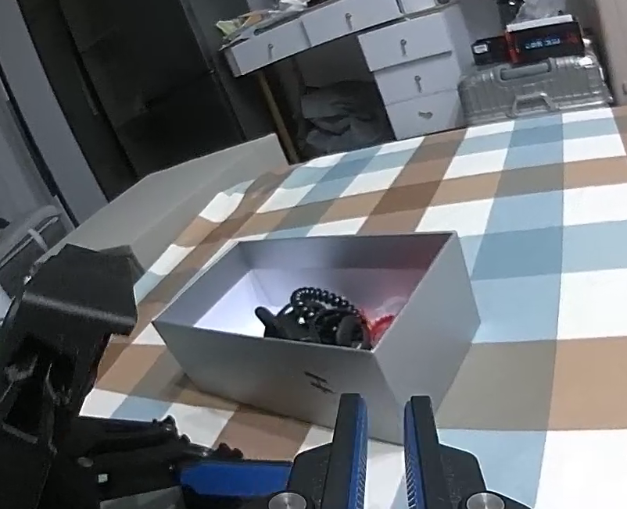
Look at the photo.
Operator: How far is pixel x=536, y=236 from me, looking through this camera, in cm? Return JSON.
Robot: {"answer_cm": 32.5}
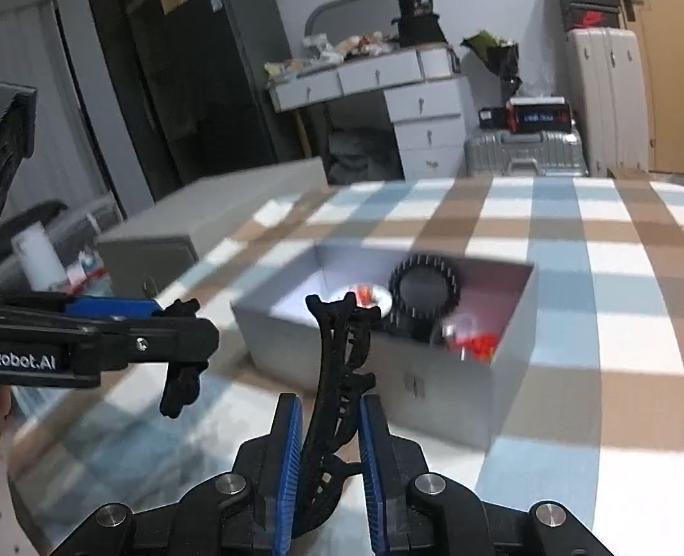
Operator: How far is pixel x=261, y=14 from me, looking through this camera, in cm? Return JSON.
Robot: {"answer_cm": 190.3}
